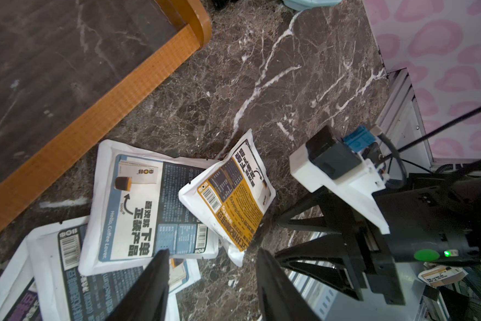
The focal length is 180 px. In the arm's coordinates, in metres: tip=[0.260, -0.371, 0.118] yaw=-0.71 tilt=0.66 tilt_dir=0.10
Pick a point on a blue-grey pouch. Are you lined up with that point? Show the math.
Blue-grey pouch: at (139, 205)
Spot straight below the gripper: (171, 214)
Offset right in the image ≈ -0.027 m
Offset up in the image ≈ 0.012 m
Image right, in the arm's axes = (cos(yaw), sin(yaw)) = (cos(-0.71), sin(-0.71)) = (0.758, -0.652)
Image up, in the arm's axes = (-sin(yaw), cos(yaw)) = (0.652, 0.758)
Move = offset right * image right + offset up * image up = -0.027 * (0.758, -0.652) + 0.012 * (0.652, 0.758) = (-0.013, 0.027) m
Goal = tip + move = (0.260, -0.371) + (-0.013, 0.027) = (0.247, -0.344) m
Length of the move = sqrt((-0.013)^2 + 0.027^2) = 0.030 m
Lined up (within 0.02 m)? 0.030 >= 0.02, so no
